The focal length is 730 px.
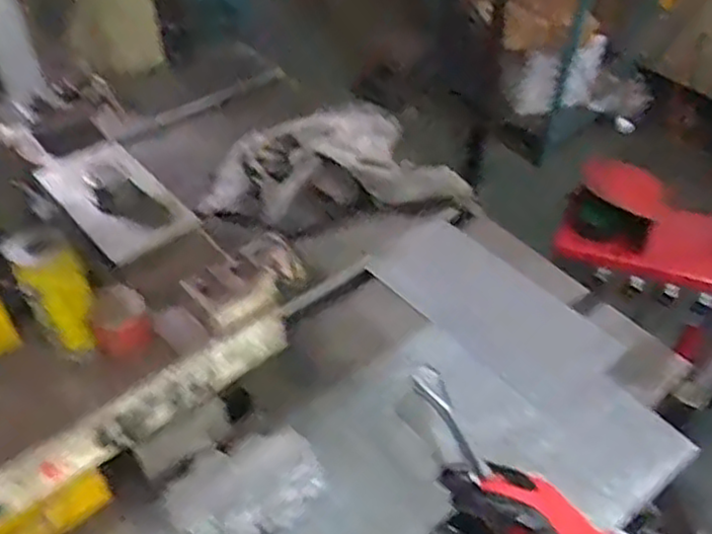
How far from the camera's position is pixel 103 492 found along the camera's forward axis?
0.595m

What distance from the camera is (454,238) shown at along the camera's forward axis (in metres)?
0.843

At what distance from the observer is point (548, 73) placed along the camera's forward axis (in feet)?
8.416

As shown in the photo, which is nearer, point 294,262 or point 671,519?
point 294,262

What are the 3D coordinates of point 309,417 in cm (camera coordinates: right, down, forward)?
(-4.2, 13.7, 66.3)

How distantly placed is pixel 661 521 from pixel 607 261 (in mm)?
861

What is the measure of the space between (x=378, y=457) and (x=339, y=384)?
8.7 centimetres

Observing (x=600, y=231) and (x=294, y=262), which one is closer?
(x=294, y=262)

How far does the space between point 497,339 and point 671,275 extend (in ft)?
1.886

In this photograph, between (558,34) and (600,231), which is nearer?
(600,231)

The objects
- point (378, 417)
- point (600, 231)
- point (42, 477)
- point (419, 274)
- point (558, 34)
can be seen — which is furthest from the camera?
point (558, 34)

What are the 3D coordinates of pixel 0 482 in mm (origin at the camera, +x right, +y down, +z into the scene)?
(-240, 146, 500)

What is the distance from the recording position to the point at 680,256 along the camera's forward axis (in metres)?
1.140

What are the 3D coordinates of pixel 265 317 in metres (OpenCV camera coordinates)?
(-0.072, 0.041, 0.590)

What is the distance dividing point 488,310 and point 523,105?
87.83 inches

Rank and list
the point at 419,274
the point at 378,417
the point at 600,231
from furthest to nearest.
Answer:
1. the point at 600,231
2. the point at 419,274
3. the point at 378,417

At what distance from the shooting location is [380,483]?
61.6cm

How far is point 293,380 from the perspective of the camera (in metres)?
0.695

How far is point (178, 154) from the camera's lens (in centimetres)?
90.1

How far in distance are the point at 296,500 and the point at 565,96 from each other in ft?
7.559

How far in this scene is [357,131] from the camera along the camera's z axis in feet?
2.766

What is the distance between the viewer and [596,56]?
2.643 meters

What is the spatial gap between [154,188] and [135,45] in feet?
1.558
